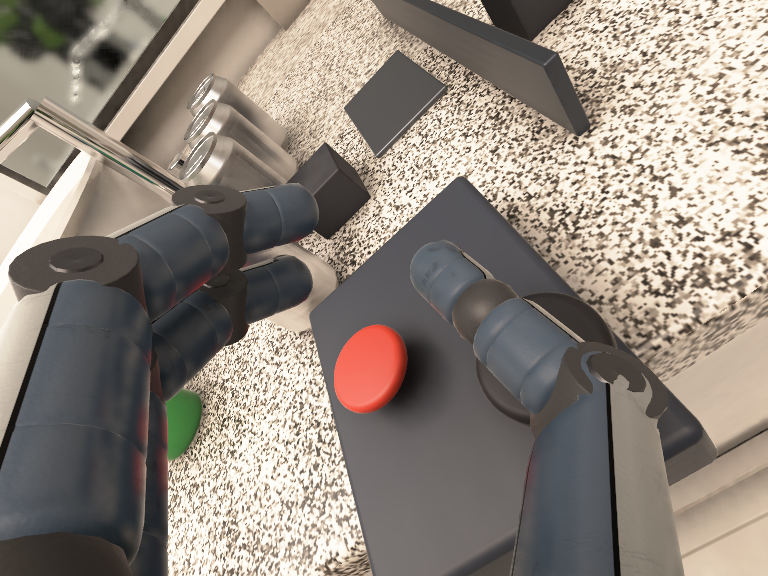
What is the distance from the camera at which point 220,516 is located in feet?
1.08

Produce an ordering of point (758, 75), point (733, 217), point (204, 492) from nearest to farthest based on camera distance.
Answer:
point (733, 217) → point (758, 75) → point (204, 492)

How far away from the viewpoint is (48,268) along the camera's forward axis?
0.07 meters

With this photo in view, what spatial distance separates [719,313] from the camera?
18.3 centimetres

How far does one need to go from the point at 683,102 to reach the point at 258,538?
0.38m

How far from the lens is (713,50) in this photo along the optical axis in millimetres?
235

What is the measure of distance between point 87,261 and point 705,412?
0.78 meters

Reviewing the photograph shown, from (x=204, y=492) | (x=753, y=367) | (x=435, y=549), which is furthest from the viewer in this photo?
(x=753, y=367)

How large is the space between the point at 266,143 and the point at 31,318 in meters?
0.46

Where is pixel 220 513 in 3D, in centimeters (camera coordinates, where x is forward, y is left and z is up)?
(33.1, 12.8, -17.7)

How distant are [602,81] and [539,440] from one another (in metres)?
0.28

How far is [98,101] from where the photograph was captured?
2.770ft

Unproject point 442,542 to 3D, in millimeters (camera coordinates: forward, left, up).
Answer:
(164, -23, -99)

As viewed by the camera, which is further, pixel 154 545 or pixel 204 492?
pixel 204 492

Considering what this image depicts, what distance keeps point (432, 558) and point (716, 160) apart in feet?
0.74

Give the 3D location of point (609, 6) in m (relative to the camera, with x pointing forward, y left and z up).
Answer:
(0.302, -0.162, 0.202)

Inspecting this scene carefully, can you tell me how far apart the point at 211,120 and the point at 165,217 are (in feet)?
1.33

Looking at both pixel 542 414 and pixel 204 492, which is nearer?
pixel 542 414

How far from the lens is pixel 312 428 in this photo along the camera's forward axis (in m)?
0.31

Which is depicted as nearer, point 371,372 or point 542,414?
point 542,414

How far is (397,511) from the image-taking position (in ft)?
0.60

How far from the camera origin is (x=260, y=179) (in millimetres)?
399

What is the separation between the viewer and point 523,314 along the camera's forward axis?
0.10 m
